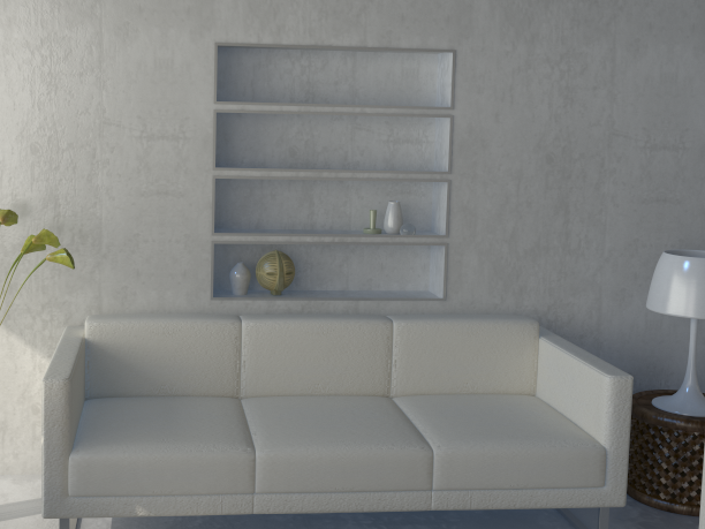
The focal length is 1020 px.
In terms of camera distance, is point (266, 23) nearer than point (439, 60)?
Yes

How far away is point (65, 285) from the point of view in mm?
3825

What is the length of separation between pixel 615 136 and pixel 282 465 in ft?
6.37

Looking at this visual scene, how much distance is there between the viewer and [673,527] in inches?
147

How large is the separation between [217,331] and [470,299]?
1.05m

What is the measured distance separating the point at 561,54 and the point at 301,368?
1596 mm

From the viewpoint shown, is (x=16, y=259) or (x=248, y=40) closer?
(x=16, y=259)

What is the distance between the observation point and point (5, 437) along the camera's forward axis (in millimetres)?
3867

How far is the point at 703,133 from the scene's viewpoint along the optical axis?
13.8 feet

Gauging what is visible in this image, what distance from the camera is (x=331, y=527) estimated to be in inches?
140

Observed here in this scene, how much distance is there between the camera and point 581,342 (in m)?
4.25

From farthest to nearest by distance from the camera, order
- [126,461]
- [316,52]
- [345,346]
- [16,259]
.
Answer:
[316,52], [345,346], [16,259], [126,461]

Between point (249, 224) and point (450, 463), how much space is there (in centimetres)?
136

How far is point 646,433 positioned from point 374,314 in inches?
43.1

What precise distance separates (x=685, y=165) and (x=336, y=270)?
1467 millimetres

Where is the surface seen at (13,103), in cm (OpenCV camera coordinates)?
(-126, -60, 369)

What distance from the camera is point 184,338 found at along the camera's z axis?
370cm

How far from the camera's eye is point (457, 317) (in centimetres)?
392

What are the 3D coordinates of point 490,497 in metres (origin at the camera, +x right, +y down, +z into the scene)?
(0.44, 0.75, 3.37)

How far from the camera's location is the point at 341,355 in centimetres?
382

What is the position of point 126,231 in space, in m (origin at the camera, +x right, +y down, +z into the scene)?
(-0.86, -0.13, 3.84)

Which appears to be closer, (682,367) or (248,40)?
(248,40)

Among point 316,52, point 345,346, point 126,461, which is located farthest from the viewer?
point 316,52
